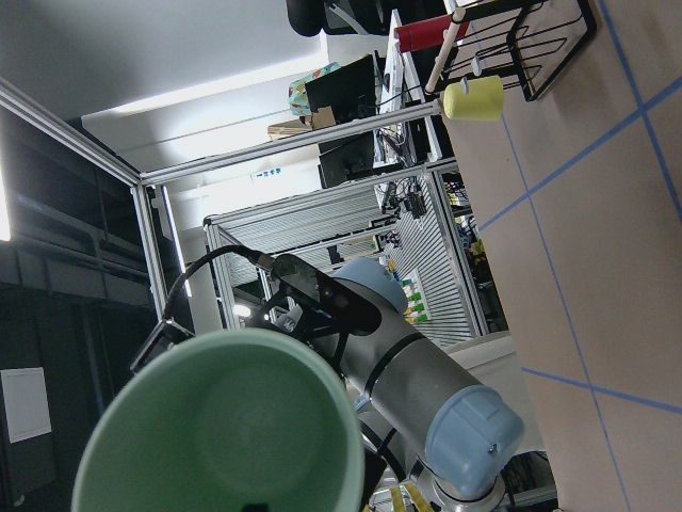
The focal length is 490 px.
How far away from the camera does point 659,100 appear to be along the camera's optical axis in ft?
1.897

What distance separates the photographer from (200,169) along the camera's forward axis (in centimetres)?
142.9

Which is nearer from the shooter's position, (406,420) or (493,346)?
(406,420)

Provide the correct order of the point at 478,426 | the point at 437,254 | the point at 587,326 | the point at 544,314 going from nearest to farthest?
the point at 478,426
the point at 587,326
the point at 544,314
the point at 437,254

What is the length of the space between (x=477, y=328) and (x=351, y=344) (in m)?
1.626

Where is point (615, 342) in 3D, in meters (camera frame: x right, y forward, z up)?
(0.463, 0.829, -0.150)

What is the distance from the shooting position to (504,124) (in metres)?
1.036

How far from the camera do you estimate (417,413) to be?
35.6 cm

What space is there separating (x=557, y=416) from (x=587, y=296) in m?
0.440

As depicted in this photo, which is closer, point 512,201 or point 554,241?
point 554,241

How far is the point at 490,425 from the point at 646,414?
0.622m

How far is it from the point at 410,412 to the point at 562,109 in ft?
2.086

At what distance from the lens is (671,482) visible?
76.7 cm

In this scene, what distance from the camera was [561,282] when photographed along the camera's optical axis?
3.172ft

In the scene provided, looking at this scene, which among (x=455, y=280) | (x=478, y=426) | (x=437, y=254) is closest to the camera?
(x=478, y=426)

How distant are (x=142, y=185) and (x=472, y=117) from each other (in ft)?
3.262

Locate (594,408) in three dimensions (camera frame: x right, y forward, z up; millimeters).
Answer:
(500, 970, -304)

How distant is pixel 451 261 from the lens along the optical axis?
1.973 metres

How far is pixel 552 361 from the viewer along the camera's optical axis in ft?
3.663

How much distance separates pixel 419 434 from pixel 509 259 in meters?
0.941

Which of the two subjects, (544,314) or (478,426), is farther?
(544,314)

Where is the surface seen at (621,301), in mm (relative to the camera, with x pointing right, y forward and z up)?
(442, 773, -74)

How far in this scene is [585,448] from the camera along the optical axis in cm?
106.4
